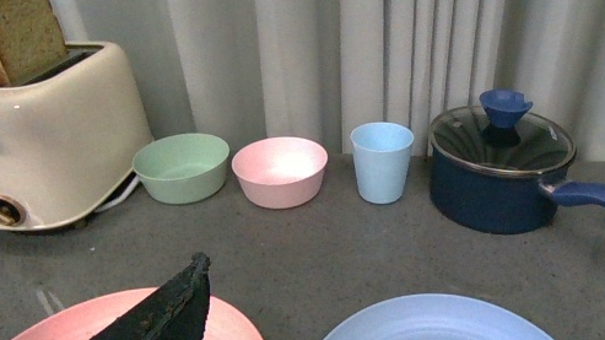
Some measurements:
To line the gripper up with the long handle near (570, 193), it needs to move 20 centimeters right.
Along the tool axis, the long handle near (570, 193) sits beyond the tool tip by 34 centimeters.
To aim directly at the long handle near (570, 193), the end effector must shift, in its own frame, down.
